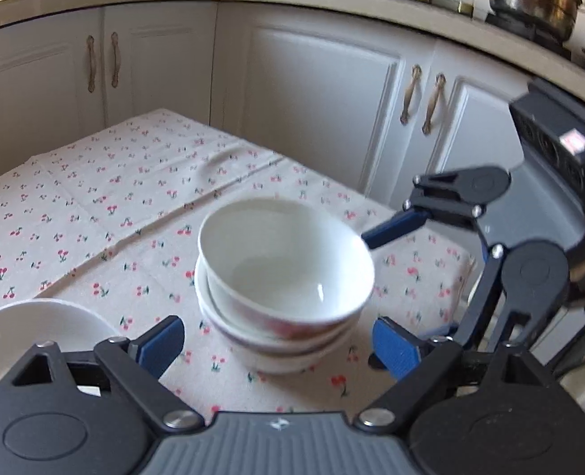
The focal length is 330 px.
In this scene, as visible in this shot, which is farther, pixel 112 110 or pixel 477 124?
pixel 112 110

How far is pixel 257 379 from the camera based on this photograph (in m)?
0.22

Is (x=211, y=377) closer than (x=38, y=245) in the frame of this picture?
Yes

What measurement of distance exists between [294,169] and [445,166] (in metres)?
0.42

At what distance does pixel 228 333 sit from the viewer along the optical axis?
17.4 centimetres

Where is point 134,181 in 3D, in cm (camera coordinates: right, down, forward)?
(-20.4, -7.3, 39.3)

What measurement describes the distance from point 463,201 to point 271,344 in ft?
0.53

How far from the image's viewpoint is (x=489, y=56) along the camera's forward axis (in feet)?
1.69

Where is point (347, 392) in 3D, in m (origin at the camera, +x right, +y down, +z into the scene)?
(0.041, 0.113, 0.224)

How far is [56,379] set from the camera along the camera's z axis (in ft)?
0.21

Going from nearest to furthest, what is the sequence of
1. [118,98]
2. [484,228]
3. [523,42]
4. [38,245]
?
1. [484,228]
2. [38,245]
3. [523,42]
4. [118,98]

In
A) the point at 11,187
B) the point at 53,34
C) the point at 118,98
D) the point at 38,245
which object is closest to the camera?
the point at 38,245

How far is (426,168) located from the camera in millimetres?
727

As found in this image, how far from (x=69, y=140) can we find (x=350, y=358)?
79.6cm

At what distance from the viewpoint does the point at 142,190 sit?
0.38 meters

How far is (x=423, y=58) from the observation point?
0.61 metres

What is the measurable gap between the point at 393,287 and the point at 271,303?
0.462ft

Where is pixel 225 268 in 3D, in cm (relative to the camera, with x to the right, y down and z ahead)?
(-4.5, 2.1, 22.1)

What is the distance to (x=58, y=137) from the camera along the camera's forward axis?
0.63 m

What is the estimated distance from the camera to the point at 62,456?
37 mm

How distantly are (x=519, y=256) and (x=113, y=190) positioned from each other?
0.42 meters

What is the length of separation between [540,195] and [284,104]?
81.1cm

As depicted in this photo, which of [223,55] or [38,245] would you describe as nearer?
[38,245]
